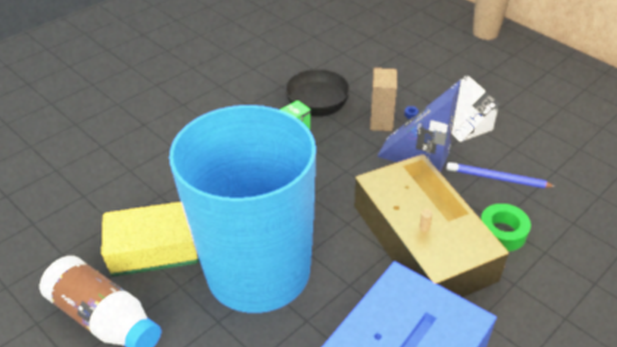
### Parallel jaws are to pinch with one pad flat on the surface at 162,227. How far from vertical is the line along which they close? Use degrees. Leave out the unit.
0

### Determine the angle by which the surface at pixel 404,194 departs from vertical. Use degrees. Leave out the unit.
90

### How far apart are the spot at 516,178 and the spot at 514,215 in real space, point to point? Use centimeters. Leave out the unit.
7

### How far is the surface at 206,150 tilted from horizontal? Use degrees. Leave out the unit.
88

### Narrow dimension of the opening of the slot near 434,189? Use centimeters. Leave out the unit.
3

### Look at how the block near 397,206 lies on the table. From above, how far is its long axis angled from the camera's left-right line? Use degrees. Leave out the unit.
66

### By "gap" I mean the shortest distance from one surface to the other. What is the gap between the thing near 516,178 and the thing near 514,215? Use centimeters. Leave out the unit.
6

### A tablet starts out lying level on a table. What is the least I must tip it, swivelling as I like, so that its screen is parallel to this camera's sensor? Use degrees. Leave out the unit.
47

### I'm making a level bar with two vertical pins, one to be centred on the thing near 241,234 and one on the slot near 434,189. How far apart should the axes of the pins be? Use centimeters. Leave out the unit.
20

